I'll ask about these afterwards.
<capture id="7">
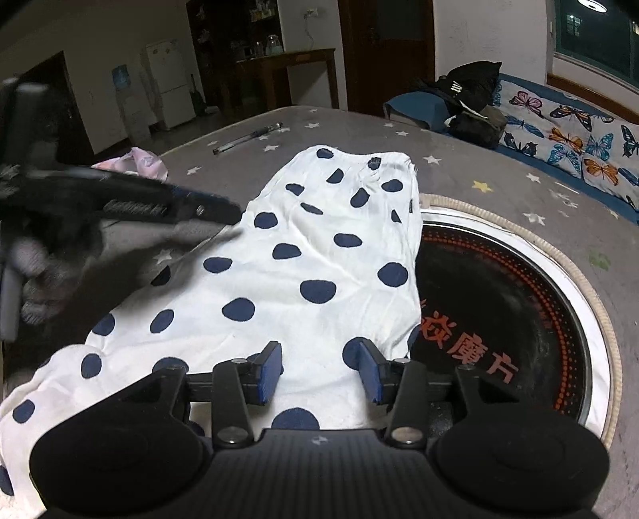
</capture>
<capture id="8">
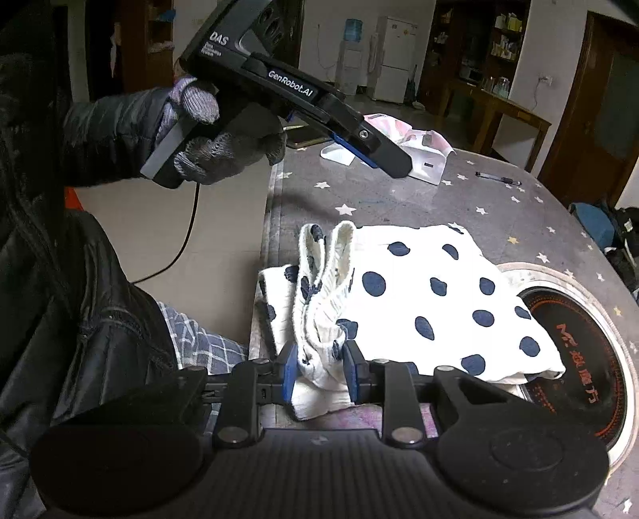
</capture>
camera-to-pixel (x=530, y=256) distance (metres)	0.390
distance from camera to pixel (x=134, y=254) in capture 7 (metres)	0.287
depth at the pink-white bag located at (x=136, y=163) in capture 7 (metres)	0.340
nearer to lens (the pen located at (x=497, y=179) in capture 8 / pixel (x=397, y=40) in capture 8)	pen located at (x=497, y=179) in capture 8
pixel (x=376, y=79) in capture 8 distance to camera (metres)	3.985
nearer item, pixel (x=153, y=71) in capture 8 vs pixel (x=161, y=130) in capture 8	pixel (x=161, y=130) in capture 8
